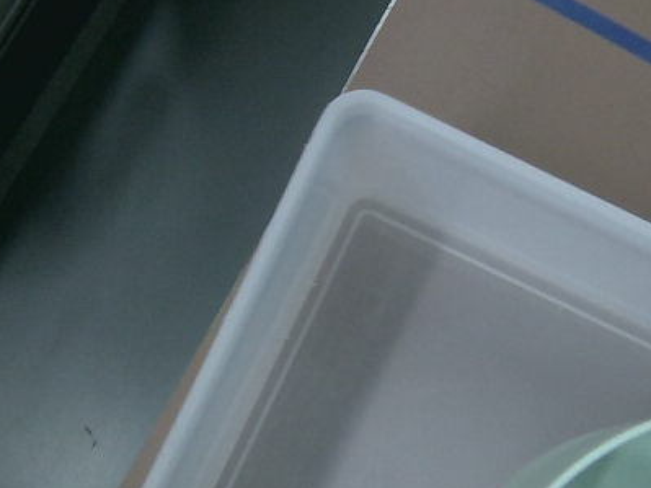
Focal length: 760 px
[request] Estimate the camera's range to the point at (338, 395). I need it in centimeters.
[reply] 34.1 centimeters
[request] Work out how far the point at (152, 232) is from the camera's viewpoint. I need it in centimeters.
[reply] 105.7 centimeters
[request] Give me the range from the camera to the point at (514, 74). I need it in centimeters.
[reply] 36.6 centimeters
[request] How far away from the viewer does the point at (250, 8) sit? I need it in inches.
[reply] 43.7 inches
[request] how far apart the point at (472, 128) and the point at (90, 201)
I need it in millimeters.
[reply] 802 millimeters
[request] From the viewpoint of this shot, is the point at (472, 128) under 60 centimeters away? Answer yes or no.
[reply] yes
